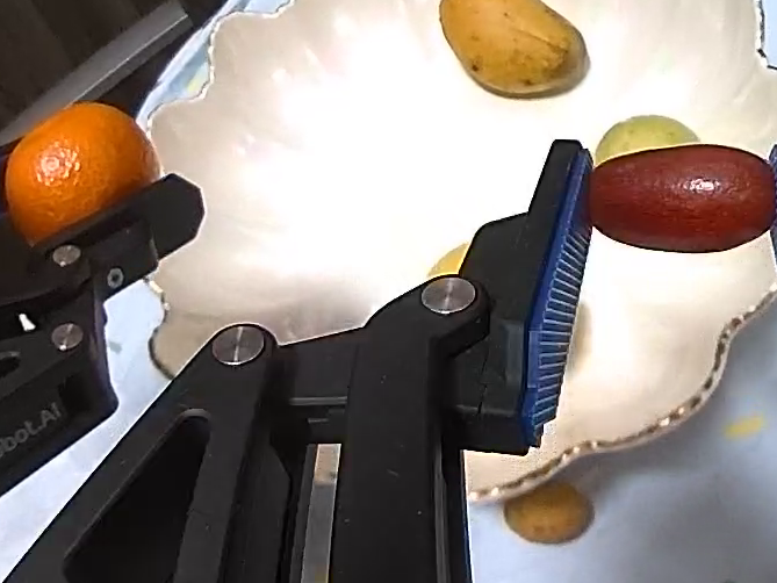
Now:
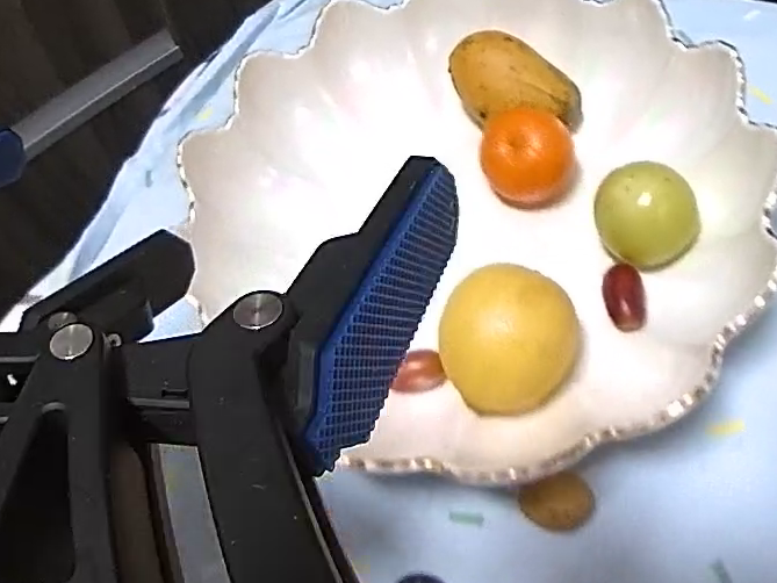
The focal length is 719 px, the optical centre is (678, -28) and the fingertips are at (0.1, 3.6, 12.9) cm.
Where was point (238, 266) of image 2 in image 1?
[210, 240]
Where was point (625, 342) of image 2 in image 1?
[625, 327]
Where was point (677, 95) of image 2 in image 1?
[689, 37]
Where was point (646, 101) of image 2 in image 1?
[654, 46]
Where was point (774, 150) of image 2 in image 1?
out of view
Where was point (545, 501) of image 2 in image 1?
[528, 514]
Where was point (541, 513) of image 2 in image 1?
[525, 526]
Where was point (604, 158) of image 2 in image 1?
[608, 111]
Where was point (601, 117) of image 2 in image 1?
[605, 66]
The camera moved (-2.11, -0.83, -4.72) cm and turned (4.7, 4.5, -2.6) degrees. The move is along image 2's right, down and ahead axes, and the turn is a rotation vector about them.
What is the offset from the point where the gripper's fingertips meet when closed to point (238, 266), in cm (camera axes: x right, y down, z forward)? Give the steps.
Match in image 1: (210, 240)
Lens distortion: too large to triangulate
Depth ≈ 26.2 cm
Right of the camera ≈ -20.0 cm
Down from the camera ≈ 13.4 cm
Offset = (right, down, depth) - fingertips = (-20.0, 13.4, 26.2) - (0.1, 3.6, 12.9) = (-20.1, 9.8, 13.3) cm
If I closed now, would that point be between the fingertips? no
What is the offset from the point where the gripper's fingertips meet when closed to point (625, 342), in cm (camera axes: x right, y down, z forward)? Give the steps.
Match in image 1: (625, 327)
Lens distortion: large, but it has little effect on this depth
With the camera's turn undone = (625, 327) rotated by (-4.7, -4.5, 2.6) degrees = (546, 403)
Shift in x = 546 - 625 = -79 px
Pixels from centre = 546 - 678 = -132 px
Depth = (focal length * move right - pixels from centre * move ahead) / shift = (719 * (-2.11) - (-132) * (-4.72)) / (-79) = (-1517.09 - 623.04) / (-79) = -2140.13 / (-79) = 27.1 cm
Right of the camera ≈ -2.2 cm
Down from the camera ≈ 15.4 cm
Offset = (right, down, depth) - fingertips = (-2.2, 15.4, 27.1) - (0.1, 3.6, 12.9) = (-2.3, 11.8, 14.2) cm
If I closed now, would that point be between the fingertips? no
